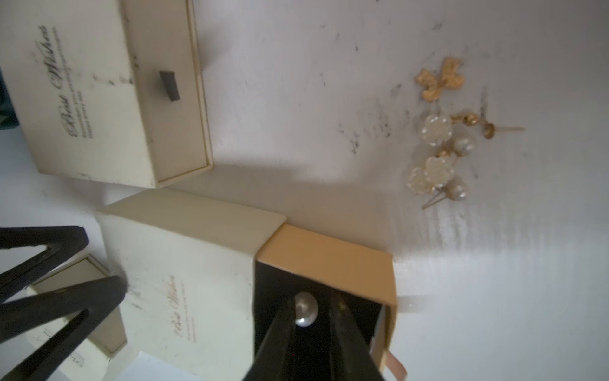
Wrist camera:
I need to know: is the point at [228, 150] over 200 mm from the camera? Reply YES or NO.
NO.
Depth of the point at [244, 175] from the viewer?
115 mm.
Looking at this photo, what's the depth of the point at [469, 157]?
88 mm.
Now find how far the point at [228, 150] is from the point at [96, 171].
58 mm.
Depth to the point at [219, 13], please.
95 mm.
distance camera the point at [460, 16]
77 mm.
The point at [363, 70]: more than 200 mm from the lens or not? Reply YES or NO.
NO.
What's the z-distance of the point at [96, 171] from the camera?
97 mm.
